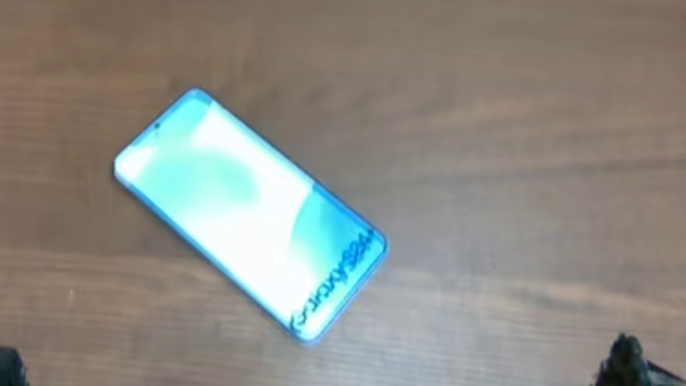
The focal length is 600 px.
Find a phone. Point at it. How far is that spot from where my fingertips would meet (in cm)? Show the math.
Where the fingertips would meet: at (315, 381), depth ~ 9.5 cm
Phone: at (252, 212), depth ~ 35.0 cm
Forward = object depth - fingertip depth = 35.0 - 9.5 = 25.5 cm
Right of the fingertips ~ -3.9 cm
Down from the fingertips ~ -0.9 cm
Total distance = sqrt(forward**2 + right**2 + down**2) = sqrt(25.5**2 + (-3.9)**2 + (-0.9)**2) = 25.8 cm
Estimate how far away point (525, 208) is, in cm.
37.1
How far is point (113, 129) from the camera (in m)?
0.38
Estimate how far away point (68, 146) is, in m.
0.37
